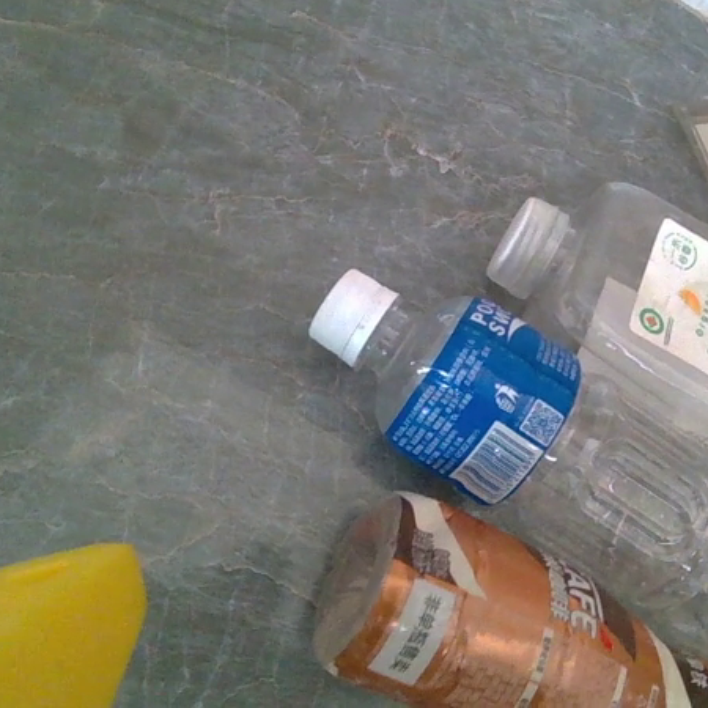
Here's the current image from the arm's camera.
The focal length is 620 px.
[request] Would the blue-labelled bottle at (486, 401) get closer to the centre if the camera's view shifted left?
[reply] no
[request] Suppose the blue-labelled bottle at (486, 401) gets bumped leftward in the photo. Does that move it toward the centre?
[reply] yes
